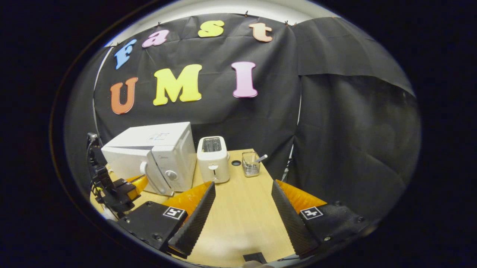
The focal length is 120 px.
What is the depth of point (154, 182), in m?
0.317
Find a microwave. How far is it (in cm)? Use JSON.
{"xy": [151, 151], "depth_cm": 30.8}
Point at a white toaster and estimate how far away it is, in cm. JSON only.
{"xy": [212, 153], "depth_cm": 44.6}
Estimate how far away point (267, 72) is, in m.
0.723
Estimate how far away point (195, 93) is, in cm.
72.0
